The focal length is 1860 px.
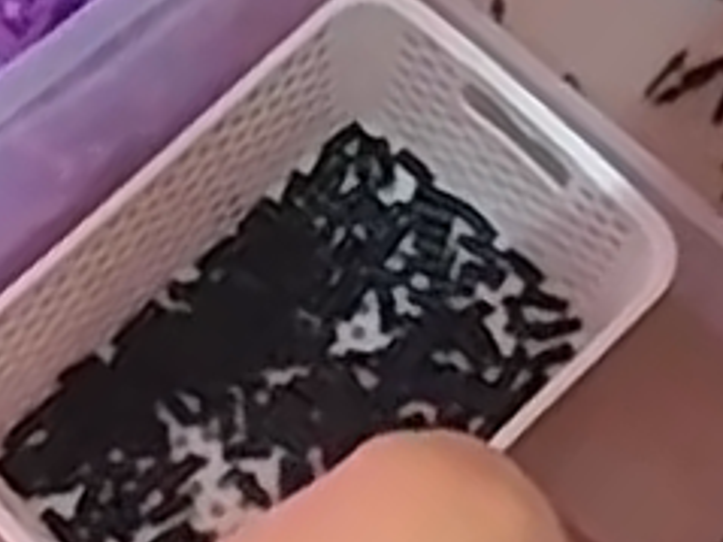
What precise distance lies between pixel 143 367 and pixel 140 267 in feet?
0.179

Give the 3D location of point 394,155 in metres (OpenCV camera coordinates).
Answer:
(0.017, -0.059, 0.969)

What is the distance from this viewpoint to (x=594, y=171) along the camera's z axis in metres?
0.869

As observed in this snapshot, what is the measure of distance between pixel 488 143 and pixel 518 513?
0.423 m

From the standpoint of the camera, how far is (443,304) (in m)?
0.943

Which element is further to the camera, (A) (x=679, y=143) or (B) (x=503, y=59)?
(A) (x=679, y=143)

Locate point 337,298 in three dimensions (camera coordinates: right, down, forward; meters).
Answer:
(-0.012, 0.014, 0.941)

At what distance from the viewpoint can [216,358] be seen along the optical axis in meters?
0.933

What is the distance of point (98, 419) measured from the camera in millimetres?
919

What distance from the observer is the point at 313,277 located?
3.091 ft

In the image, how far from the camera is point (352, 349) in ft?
3.077

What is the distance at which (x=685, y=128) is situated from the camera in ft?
3.216

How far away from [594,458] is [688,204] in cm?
12.2

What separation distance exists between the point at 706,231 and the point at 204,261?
25.5cm

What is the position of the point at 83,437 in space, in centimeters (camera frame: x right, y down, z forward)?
(-13.8, 8.2, 91.6)

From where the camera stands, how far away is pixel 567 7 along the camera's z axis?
1005mm

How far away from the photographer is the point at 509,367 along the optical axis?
93.0 centimetres

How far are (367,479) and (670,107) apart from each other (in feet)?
1.794

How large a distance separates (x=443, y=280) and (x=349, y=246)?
5.0 centimetres
